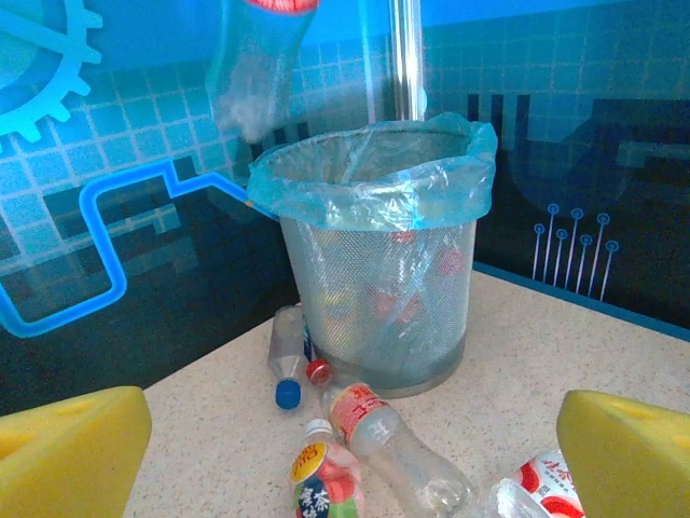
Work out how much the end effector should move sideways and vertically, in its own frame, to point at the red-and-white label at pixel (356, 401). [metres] The gripper should go 0.006 m to the right and 0.265 m down.
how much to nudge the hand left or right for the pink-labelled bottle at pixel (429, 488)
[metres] It comes to 0.070 m to the right.
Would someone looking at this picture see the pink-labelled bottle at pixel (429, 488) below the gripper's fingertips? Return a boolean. True.
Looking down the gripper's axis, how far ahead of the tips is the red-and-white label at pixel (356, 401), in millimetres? 260 mm from the fingertips.
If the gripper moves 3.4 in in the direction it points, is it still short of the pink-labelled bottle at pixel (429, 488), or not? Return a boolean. true
